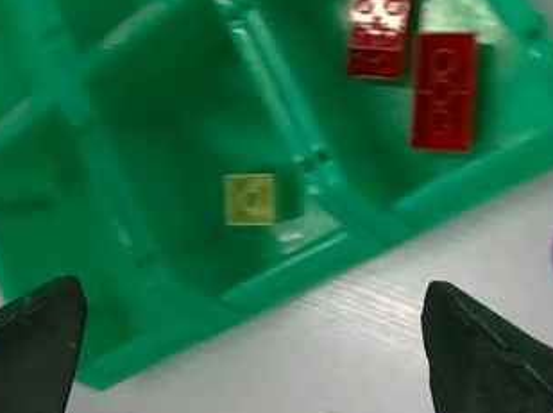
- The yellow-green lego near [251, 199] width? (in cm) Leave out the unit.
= 3.3
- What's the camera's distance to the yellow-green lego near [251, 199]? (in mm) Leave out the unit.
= 438
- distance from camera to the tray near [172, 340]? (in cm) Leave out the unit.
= 45.4
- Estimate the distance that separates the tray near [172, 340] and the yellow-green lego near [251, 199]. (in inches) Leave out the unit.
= 4.2
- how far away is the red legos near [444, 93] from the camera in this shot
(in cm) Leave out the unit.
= 38.2
